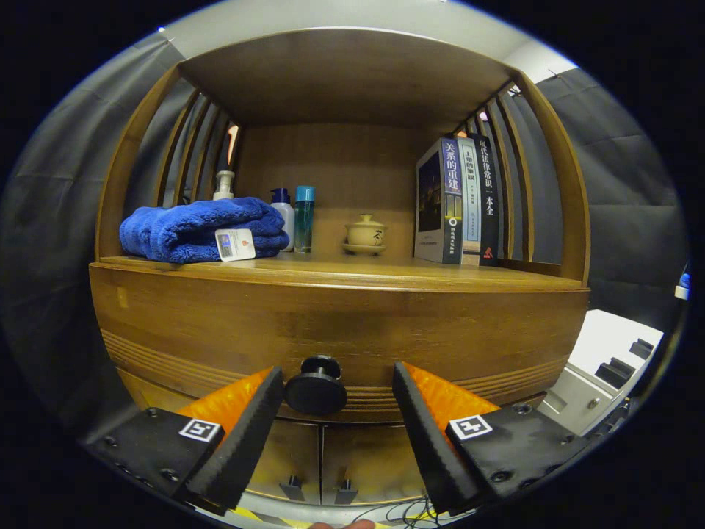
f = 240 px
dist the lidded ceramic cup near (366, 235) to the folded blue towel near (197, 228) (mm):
317
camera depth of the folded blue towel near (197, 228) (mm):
174
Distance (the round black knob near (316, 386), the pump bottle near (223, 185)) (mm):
469
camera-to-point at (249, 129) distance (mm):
501
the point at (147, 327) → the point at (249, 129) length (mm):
597
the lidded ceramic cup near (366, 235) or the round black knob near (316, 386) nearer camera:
round black knob
